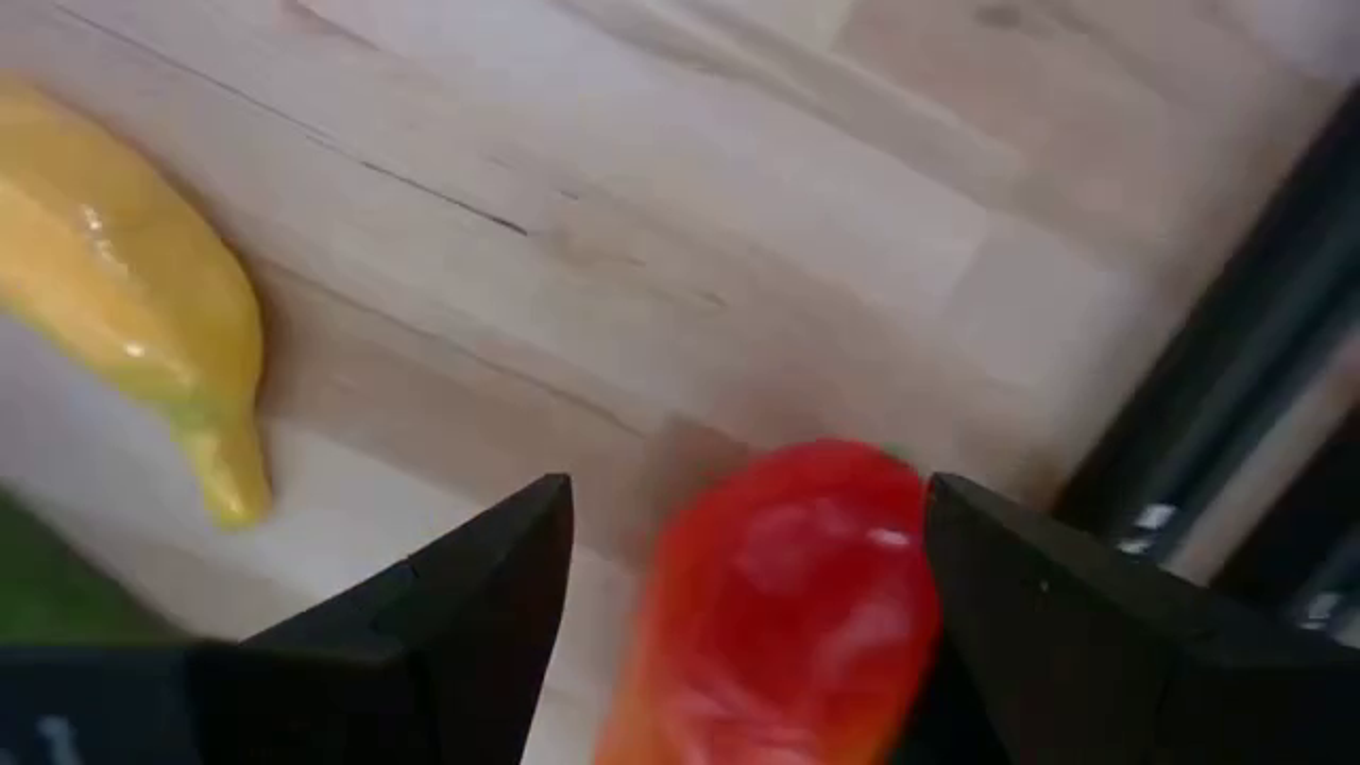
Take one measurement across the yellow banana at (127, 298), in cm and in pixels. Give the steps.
True size ≈ 3.5 cm
Edge pixels: (73, 353), (203, 222)
Size in the image = sqrt((203 - 73)^2 + (353 - 222)^2) = 185 px
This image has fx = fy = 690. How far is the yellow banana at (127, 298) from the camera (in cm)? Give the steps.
Depth = focal length * true size / size in the image = 690 * 3.5 / 185 = 13.1 cm
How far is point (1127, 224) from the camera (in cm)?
15.9
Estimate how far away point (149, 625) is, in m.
0.179
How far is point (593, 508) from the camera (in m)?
0.176
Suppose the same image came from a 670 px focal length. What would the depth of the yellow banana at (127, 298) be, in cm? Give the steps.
Depth = focal length * true size / size in the image = 670 * 3.5 / 185 = 12.7 cm
